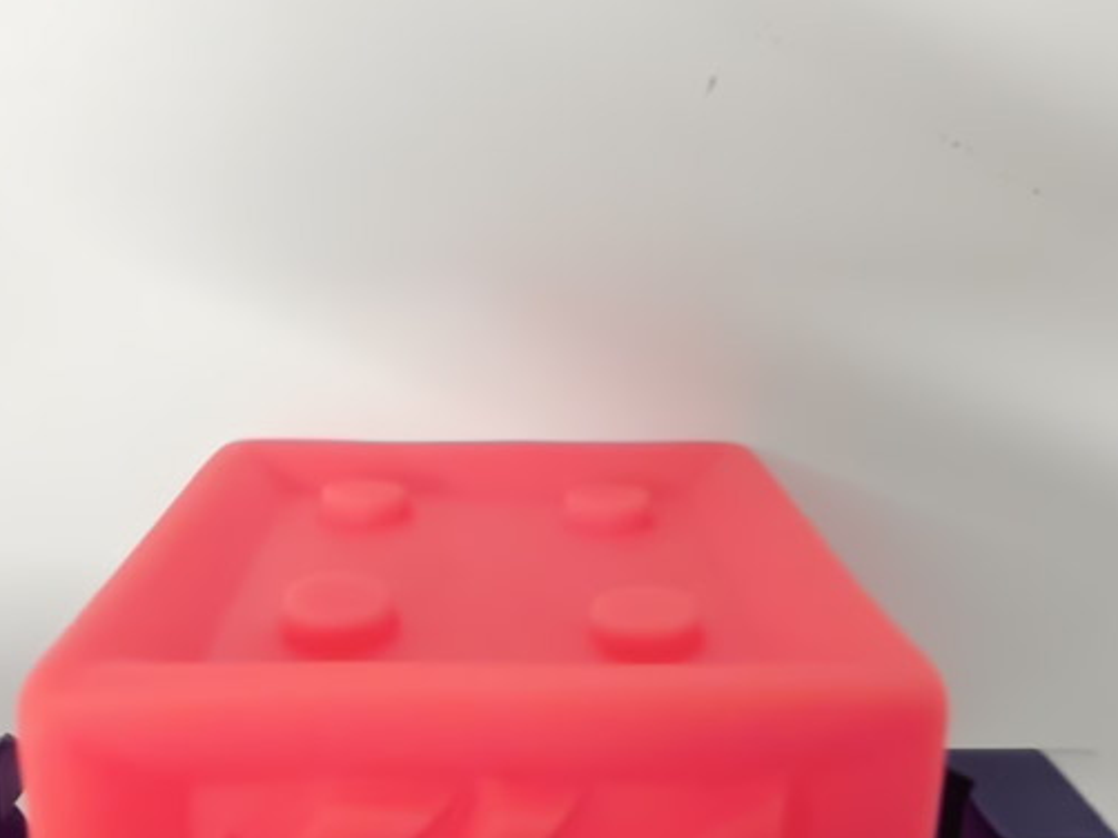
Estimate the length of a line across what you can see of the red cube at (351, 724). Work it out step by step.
Actual size ≈ 5.5 cm
Edge pixels: (18, 724), (945, 724)
Size in the image = 945 - 18 = 927 px
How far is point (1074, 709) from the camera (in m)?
0.121
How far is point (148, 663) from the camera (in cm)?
7.0
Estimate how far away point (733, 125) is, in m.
0.104
